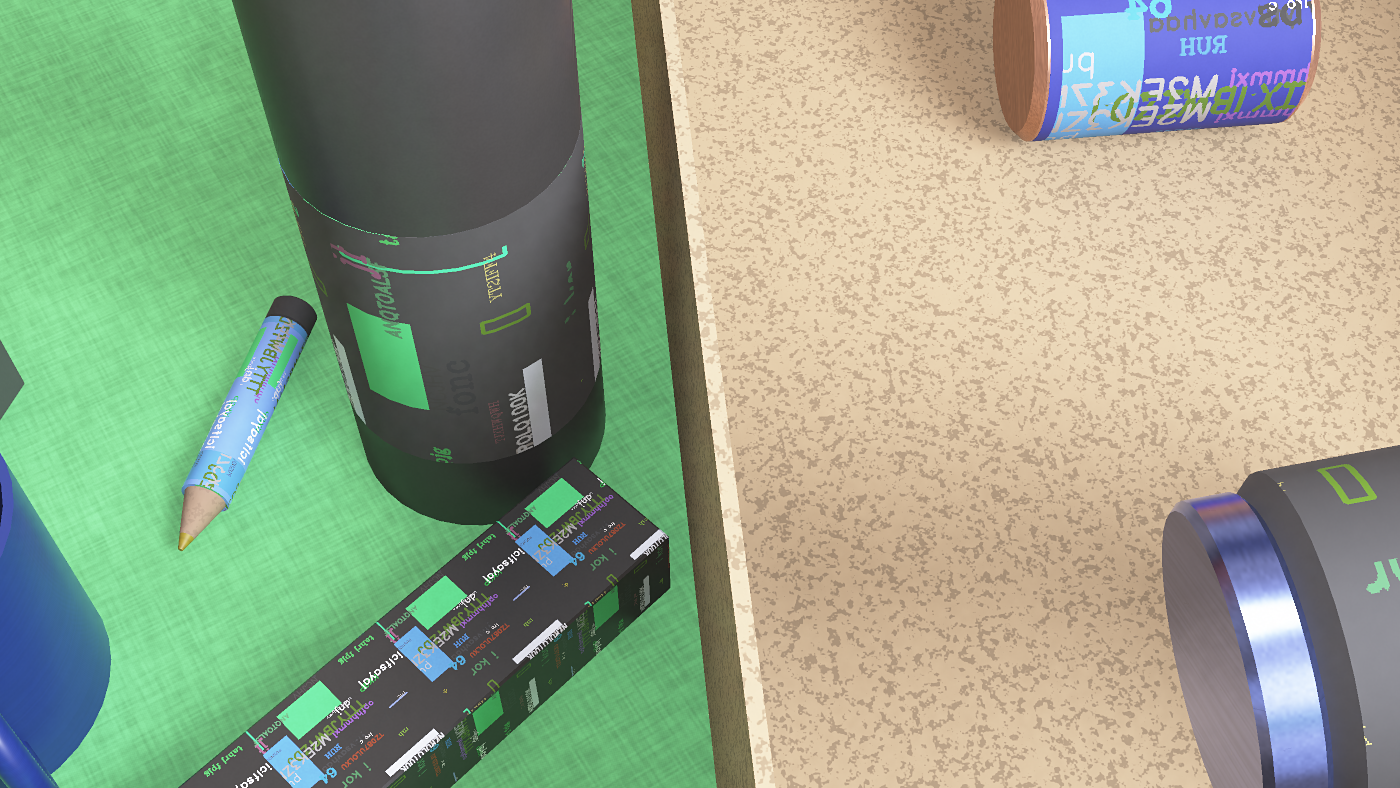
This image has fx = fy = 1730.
Q: what is distance of the marker at (244, 415) to the camera
Use inches. Number only.
A: 23.9
Q: How far is the spot at (25, 478) away from the marker at (244, 415) in inches? Number only.
A: 3.2
Q: Which one is deeper in the image, the spot at (700, 329) or the spot at (654, 741)?
A: spot at (654, 741)
Q: How far apart are the spot at (192, 657) and the spot at (887, 138) in real space, point to point in inches? Number only.
A: 13.2
Q: Could you estimate how far the spot at (880, 505) is from the camera in inches? Number only.
A: 23.7
Q: At what distance from the camera does the spot at (887, 138) appear in inches? Number only.
A: 27.6
Q: Along the viewing direction, how far away is the spot at (1042, 376) in inches? Number only.
A: 24.9
Q: How much is the distance from the spot at (1042, 376) to the spot at (654, 741) in inches? Number only.
A: 7.8
